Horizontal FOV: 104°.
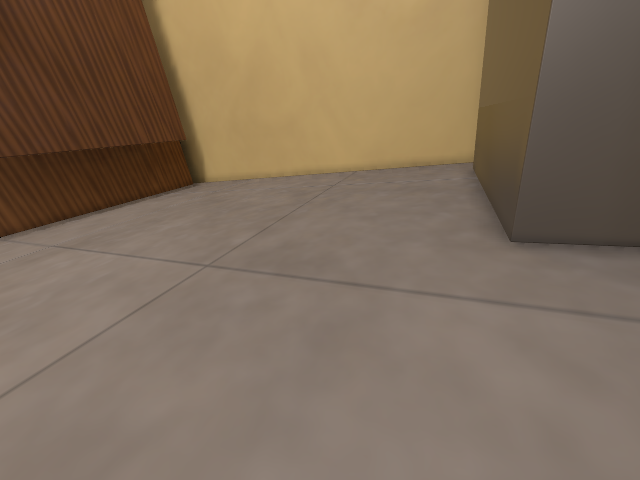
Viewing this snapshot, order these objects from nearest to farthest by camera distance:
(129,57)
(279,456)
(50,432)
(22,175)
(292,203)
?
(279,456), (50,432), (292,203), (22,175), (129,57)

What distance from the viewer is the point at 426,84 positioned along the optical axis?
0.91 m

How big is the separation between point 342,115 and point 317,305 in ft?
3.28

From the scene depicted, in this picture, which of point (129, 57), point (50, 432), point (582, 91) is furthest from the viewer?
point (129, 57)

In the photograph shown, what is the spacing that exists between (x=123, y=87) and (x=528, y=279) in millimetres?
1517

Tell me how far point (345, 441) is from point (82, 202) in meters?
1.43

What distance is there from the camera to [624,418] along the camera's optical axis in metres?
0.15

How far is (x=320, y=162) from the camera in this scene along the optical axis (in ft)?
3.94

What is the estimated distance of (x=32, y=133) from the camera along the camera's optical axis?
84.7 centimetres

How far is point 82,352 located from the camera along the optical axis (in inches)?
10.63

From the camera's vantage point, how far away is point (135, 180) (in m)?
1.27

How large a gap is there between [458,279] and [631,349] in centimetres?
13.4

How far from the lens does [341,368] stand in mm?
207

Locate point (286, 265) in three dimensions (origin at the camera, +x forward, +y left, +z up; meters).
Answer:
(0.390, 0.052, -0.040)

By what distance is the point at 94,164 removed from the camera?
3.677ft

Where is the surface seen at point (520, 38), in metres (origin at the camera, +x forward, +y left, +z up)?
(0.358, -0.287, 0.288)

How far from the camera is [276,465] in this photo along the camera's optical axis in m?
0.15

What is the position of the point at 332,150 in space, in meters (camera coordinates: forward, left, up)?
(1.153, -0.058, 0.413)

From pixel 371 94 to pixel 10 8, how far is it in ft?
3.98

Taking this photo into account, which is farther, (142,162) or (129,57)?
(142,162)

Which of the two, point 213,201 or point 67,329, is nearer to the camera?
point 67,329

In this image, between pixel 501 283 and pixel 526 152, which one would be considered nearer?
pixel 501 283

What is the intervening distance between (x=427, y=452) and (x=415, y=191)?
0.63m
